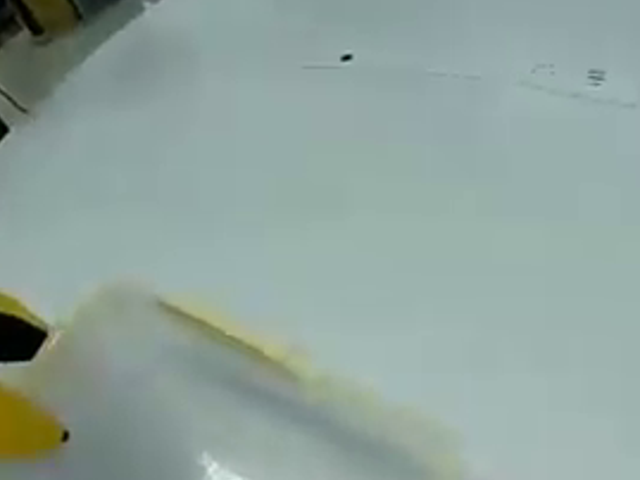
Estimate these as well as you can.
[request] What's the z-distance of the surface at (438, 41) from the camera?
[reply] approximately 16.8 inches
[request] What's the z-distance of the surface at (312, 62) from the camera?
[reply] approximately 17.7 inches
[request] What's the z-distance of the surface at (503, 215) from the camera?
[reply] approximately 10.7 inches
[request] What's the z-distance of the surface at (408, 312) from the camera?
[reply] approximately 9.6 inches
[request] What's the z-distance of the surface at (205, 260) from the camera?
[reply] approximately 12.2 inches
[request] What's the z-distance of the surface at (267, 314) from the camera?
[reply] approximately 10.5 inches
